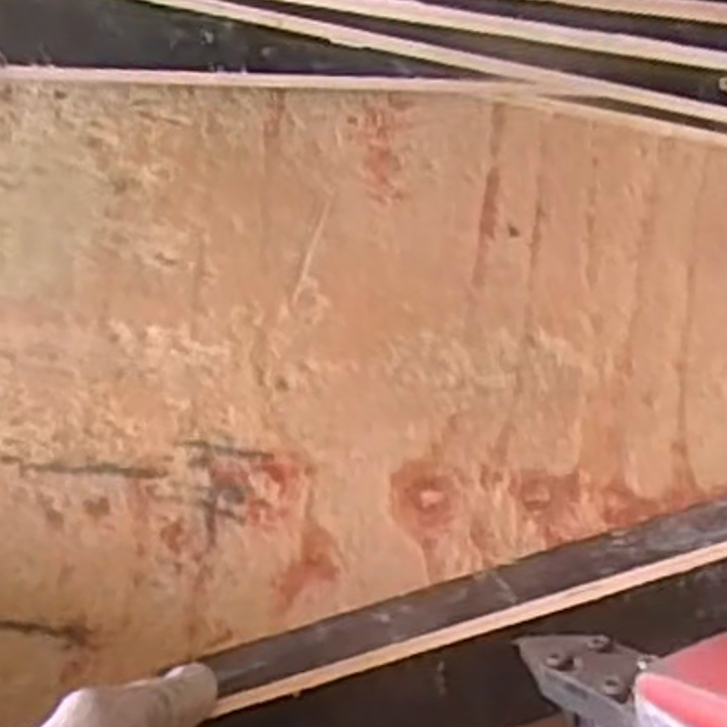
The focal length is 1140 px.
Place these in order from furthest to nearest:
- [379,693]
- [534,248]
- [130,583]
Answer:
[534,248], [130,583], [379,693]

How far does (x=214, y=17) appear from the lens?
1.646 ft

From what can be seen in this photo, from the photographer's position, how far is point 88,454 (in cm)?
49.8

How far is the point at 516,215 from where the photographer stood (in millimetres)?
546

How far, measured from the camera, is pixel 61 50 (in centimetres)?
49.9

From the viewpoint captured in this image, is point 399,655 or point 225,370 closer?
point 399,655

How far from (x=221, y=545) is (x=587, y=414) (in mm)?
181

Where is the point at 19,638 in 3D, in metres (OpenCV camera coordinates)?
(-0.150, 0.119, 0.481)

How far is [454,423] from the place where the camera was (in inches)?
20.69

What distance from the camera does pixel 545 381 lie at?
1.750ft

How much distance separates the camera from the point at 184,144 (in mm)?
530

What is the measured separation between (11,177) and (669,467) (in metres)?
0.330

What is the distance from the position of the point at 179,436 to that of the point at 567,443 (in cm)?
17.9

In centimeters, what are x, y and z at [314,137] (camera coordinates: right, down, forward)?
(-2.3, -10.2, 53.7)

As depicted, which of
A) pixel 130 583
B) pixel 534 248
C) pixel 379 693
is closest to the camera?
pixel 379 693

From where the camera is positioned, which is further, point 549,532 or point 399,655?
point 549,532

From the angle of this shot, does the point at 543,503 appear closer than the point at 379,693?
No

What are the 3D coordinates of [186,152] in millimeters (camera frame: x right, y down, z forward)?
(-80, -95, 529)

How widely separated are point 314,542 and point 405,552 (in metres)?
0.042

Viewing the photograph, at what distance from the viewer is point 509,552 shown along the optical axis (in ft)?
1.710

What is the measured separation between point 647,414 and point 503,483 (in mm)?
78

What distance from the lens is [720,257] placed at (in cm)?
55.0

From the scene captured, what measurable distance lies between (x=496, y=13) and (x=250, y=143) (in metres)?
0.121
